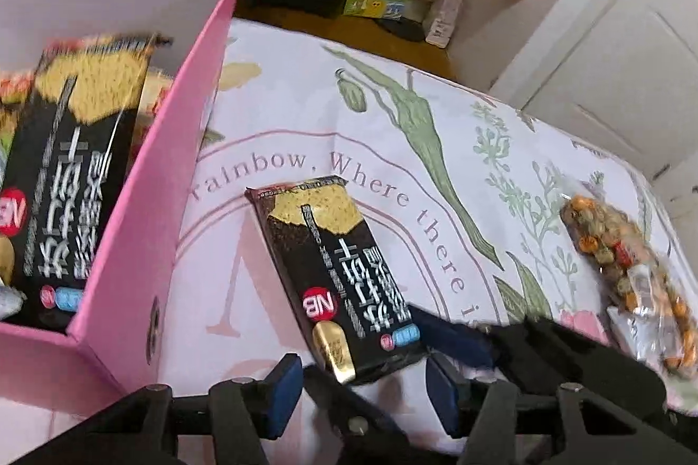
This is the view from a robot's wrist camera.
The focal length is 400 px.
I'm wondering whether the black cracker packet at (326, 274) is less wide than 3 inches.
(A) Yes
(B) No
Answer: A
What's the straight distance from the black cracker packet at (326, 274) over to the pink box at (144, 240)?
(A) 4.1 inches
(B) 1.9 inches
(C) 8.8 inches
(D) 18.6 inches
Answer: A
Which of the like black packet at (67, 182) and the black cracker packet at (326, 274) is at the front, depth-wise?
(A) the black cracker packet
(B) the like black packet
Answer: B
